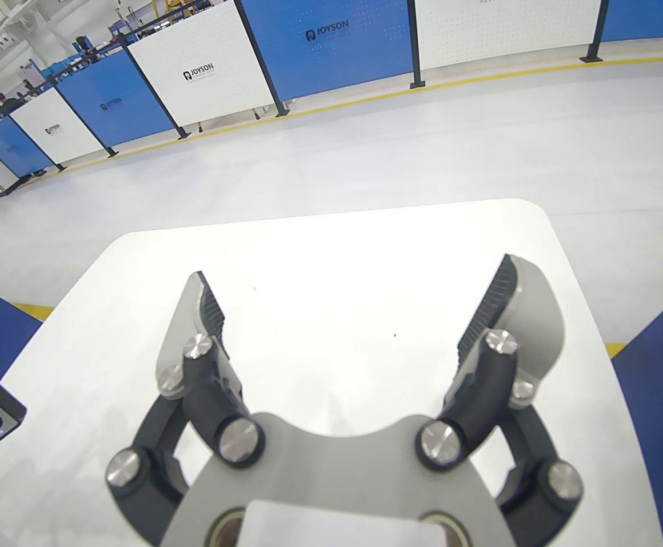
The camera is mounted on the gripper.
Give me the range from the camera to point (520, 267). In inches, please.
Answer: 3.2
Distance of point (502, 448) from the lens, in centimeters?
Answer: 26.2
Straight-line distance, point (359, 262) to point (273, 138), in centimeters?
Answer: 280.6
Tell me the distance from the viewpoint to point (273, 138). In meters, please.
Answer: 2.805
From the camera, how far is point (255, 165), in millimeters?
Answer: 2483
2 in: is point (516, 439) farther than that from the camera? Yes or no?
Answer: Yes
